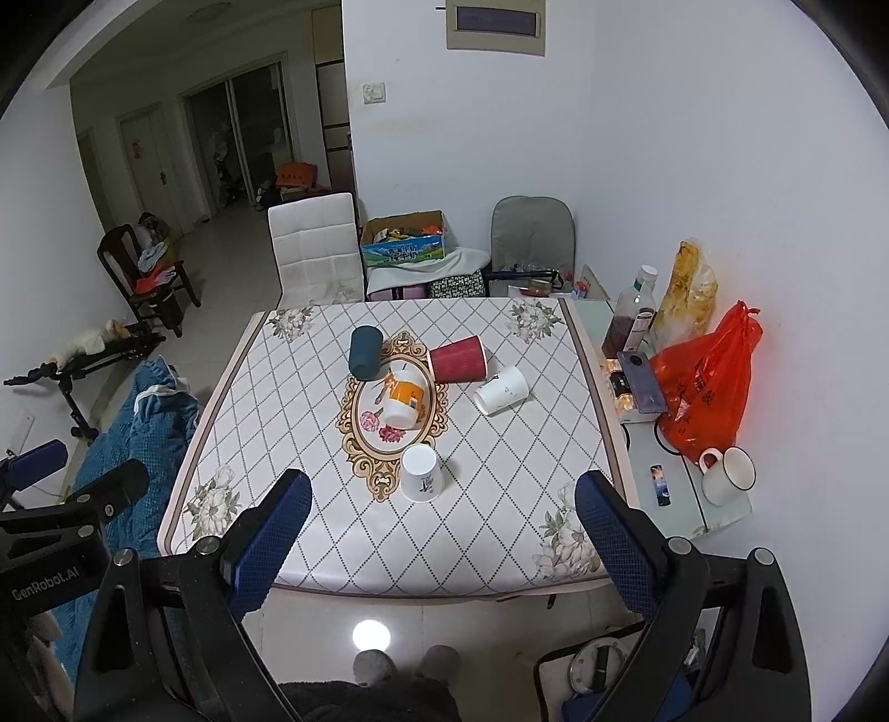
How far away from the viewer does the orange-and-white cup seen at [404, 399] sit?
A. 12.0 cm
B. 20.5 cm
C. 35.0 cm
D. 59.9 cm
D
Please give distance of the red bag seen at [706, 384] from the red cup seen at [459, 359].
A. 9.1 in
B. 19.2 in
B
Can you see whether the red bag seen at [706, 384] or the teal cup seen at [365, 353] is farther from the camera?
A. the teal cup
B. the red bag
A
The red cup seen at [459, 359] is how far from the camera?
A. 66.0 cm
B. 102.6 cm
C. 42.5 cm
A
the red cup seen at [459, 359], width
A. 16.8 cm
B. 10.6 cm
B
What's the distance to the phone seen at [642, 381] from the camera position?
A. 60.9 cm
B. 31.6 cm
A
